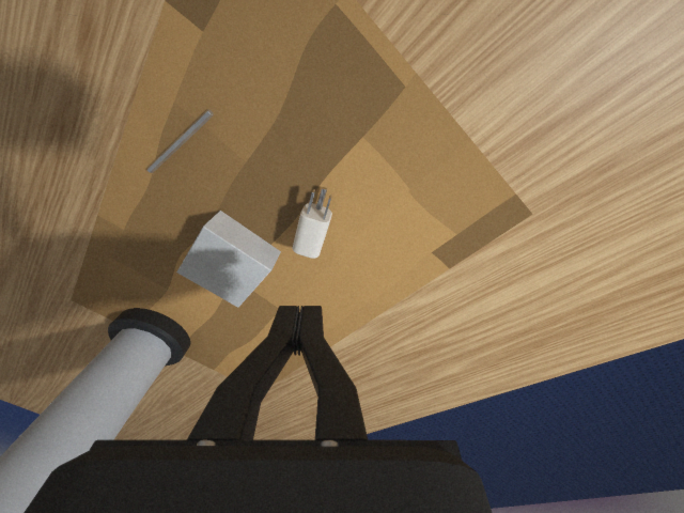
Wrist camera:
Input: How far do you reckon the box @ (229,260) is from the charger @ (312,227)?
[a] 47 mm [b] 79 mm [c] 16 mm [d] 28 mm
Output: [b] 79 mm
Input: Please compute the straight-line distance between point (576,198) and point (241,234).
[a] 137 mm [b] 260 mm
Output: [b] 260 mm
Input: Depth to point (423,255), please.
[a] 234 mm [b] 403 mm
Output: [a] 234 mm
Input: The charger @ (312,227) is how far from the camera?
[a] 196 mm [b] 396 mm [c] 97 mm
Output: [a] 196 mm
